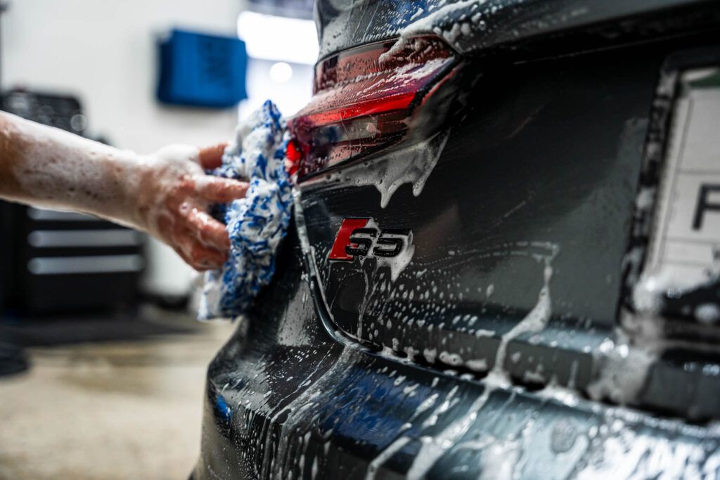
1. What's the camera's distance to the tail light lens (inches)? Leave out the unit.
30.4
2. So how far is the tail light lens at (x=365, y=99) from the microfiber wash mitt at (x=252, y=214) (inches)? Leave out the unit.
7.3
